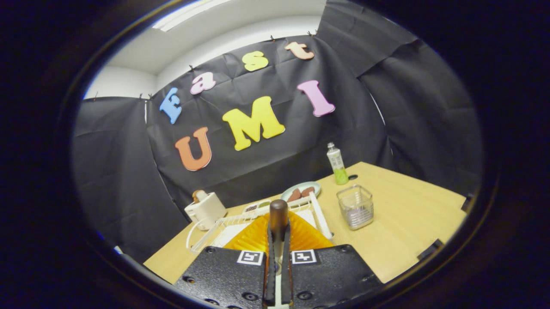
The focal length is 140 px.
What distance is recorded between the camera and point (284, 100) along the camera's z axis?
840 mm

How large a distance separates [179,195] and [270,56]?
1.459 meters

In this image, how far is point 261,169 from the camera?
87.5 cm

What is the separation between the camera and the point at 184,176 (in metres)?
0.864

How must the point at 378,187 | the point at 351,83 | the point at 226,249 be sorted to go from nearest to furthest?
1. the point at 226,249
2. the point at 378,187
3. the point at 351,83

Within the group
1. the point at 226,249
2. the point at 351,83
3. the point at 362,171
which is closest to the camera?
the point at 226,249

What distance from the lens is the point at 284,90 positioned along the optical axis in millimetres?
831

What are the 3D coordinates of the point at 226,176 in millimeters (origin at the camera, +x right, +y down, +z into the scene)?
(-352, 146, 879)

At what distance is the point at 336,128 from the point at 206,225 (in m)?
0.988

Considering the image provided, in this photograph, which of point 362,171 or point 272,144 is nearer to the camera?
point 362,171

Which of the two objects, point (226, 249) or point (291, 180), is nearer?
point (226, 249)

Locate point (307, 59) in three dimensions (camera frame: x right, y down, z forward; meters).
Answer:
(0.224, -0.874, 0.784)

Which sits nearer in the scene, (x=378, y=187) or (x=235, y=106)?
(x=378, y=187)

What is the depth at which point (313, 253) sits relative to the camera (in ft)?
0.214

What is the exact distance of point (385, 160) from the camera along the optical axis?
82.0 centimetres

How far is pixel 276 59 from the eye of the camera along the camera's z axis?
0.795 meters

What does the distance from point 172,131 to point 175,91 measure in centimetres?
41.2

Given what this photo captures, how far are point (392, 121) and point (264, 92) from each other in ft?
3.038

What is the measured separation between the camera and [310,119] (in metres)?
0.835

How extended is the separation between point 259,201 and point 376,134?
96.5cm

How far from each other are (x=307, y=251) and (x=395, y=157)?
1132 millimetres

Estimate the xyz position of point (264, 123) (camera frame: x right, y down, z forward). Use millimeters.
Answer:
(-90, -248, 858)

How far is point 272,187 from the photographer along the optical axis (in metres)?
0.885
